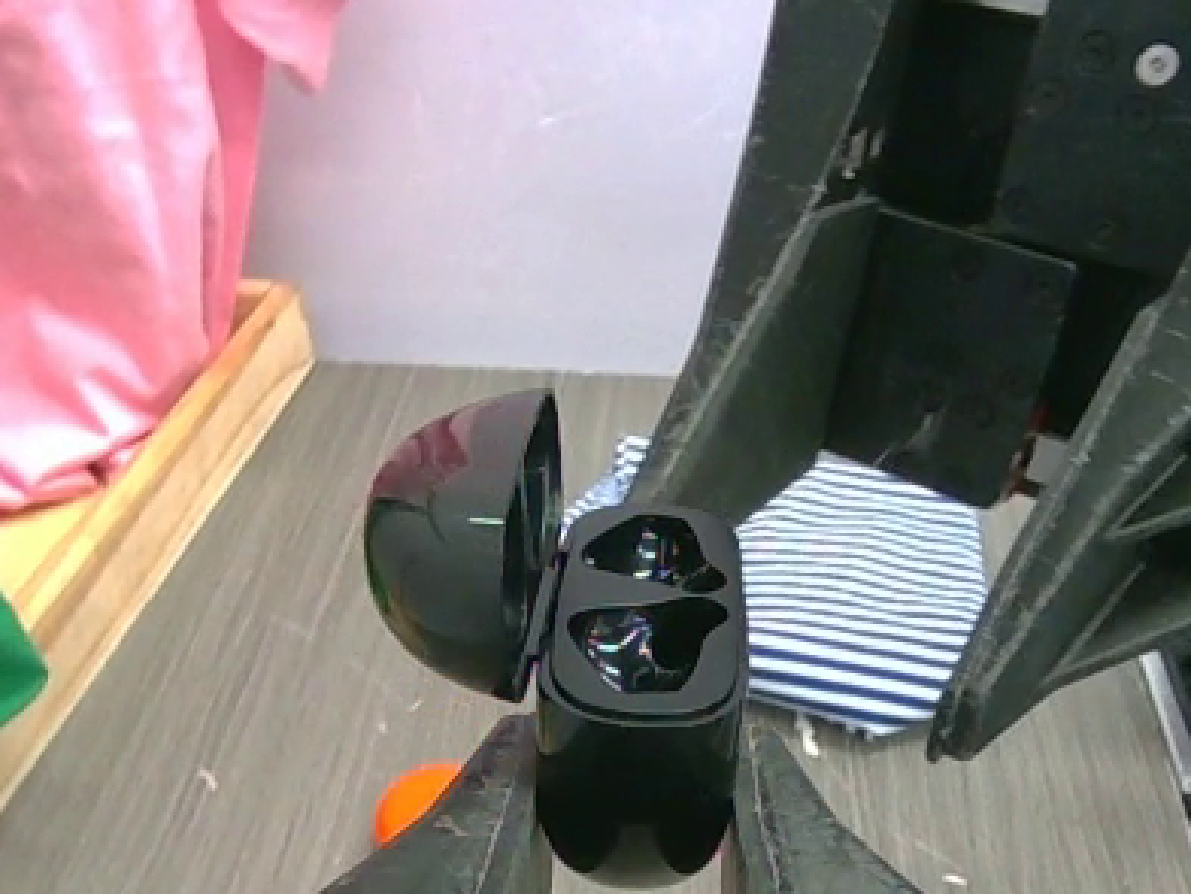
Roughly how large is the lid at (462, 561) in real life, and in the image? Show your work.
True size: about 2.7 cm
Opposite edges: (462, 410), (462, 683)
Apparent size = 683 - 410 = 273 px
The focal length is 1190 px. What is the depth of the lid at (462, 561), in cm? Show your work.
Depth = focal length * true size / apparent size = 1190 * 2.7 / 273 = 11.8 cm
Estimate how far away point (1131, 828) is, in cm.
46.5
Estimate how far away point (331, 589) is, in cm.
56.7
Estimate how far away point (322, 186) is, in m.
0.697
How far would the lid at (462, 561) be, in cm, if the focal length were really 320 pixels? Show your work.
Depth = focal length * true size / apparent size = 320 * 2.7 / 273 = 3.2 cm
